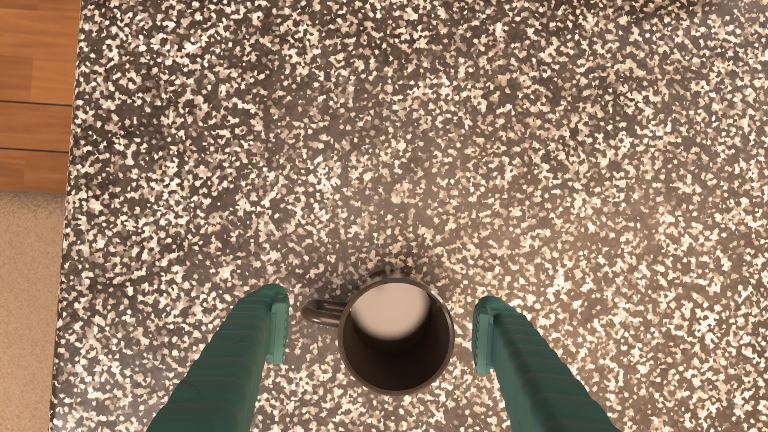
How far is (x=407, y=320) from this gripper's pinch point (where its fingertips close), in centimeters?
12.2

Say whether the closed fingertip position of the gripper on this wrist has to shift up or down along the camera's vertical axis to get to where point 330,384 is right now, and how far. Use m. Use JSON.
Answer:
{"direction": "down", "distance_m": 0.090}

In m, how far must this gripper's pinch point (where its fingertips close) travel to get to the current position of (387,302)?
0.116

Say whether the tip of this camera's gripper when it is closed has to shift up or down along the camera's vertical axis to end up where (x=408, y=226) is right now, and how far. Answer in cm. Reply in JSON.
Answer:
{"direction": "up", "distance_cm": 6.6}

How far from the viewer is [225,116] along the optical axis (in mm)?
415

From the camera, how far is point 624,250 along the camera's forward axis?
42.3 centimetres

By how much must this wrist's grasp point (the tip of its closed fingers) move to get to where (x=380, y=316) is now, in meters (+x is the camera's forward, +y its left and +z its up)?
(0.116, 0.001, -0.022)

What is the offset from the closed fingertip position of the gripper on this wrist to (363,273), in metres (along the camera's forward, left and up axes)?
(0.122, 0.018, 0.019)

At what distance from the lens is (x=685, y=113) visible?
0.428 metres

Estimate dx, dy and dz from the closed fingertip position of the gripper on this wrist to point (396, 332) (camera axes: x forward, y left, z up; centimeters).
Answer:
(11.6, -1.5, -3.8)

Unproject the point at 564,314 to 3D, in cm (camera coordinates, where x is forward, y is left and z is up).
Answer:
(42.0, -18.2, -9.9)

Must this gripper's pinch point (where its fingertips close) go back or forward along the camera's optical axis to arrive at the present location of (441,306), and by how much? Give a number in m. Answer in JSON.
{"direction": "forward", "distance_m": 0.033}

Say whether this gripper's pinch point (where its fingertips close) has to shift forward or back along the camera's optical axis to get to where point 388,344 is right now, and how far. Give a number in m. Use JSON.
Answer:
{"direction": "forward", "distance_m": 0.115}

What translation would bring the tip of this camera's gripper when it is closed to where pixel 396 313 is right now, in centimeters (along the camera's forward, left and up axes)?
(11.6, -1.5, -1.9)

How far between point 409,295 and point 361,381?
4.30 inches

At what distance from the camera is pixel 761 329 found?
42.5 cm

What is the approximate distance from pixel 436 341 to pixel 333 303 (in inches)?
3.94

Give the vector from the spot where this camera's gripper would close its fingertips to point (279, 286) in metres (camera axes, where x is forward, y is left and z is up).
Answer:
(-0.007, 0.070, 0.028)

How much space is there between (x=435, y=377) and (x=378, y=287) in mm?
111

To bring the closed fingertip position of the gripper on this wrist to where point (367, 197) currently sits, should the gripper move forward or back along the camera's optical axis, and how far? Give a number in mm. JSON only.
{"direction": "forward", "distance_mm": 124}
